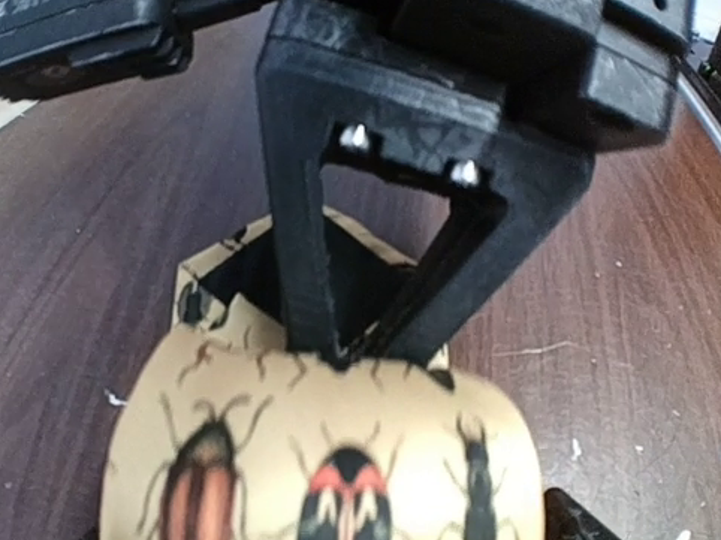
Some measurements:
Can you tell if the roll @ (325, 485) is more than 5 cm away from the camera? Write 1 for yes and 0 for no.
1
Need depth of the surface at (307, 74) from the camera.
Approximately 8.0 cm.
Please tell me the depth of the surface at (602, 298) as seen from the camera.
Approximately 15.7 cm.
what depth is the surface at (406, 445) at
Approximately 7.0 cm.
